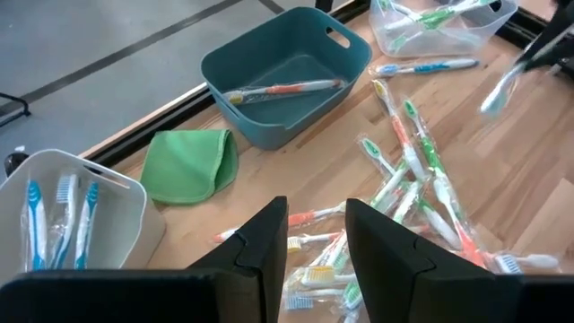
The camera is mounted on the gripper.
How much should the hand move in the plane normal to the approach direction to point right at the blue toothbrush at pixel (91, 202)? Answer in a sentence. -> It's 8.7 in left and 3.4 in down in the gripper's frame.
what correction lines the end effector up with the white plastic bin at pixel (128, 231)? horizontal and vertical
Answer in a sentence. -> Slide 7.5 in left and 5.0 in down.
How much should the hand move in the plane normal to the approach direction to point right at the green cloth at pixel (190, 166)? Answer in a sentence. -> The alignment correction needed for the green cloth at pixel (190, 166) in the end effector's frame is 5.2 in left and 2.7 in down.
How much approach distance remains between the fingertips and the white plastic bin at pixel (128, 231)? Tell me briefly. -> Something like 7.2 in.
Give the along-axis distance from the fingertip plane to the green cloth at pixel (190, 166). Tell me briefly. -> Approx. 9.4 in.
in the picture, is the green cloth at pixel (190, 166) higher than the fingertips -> Yes.
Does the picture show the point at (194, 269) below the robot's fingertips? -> Yes.
